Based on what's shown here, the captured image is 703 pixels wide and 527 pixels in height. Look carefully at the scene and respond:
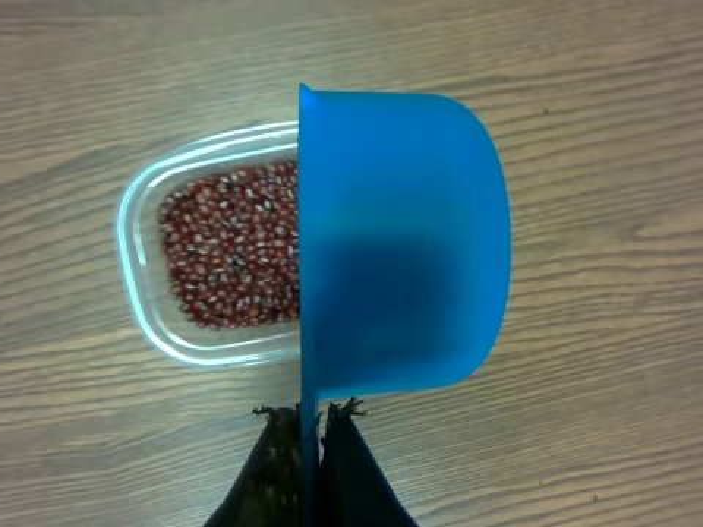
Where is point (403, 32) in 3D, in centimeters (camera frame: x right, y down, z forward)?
(3.4, -15.4, 31.7)

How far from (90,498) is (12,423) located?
72 mm

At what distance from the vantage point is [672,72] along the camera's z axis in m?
0.340

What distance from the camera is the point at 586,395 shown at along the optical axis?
1.143 ft

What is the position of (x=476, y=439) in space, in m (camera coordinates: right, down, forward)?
(0.088, 0.125, 0.341)

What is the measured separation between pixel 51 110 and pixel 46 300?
0.124 metres

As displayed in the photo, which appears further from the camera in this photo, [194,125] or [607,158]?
[607,158]

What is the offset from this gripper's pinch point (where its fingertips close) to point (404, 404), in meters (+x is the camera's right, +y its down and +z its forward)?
(0.042, 0.064, 0.238)

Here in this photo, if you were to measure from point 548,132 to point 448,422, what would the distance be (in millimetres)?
212

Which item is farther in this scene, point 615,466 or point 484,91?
point 615,466

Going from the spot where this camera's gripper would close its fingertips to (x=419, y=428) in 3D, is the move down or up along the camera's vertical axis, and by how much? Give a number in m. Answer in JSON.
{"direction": "down", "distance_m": 0.081}

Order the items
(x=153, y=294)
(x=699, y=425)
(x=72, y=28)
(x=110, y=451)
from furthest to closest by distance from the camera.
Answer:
1. (x=699, y=425)
2. (x=110, y=451)
3. (x=72, y=28)
4. (x=153, y=294)

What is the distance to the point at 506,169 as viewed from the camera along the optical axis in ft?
1.083

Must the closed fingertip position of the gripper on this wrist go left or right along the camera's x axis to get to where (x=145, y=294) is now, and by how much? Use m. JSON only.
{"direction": "left", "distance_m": 0.102}

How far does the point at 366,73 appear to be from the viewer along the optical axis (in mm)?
315

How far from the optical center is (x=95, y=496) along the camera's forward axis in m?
0.312

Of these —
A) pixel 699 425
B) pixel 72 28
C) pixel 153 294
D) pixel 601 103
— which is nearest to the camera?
pixel 153 294

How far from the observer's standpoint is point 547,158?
1.094 ft

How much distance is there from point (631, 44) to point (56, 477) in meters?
0.493

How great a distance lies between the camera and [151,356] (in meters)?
0.310

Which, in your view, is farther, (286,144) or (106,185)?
(106,185)

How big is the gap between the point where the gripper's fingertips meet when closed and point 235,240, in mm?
193

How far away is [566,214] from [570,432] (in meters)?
0.156

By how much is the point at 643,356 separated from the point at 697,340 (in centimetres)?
4.2

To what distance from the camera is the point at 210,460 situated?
320 millimetres

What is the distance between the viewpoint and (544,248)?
33.7 centimetres

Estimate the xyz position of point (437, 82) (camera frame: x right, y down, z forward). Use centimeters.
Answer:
(5.7, -12.2, 32.1)
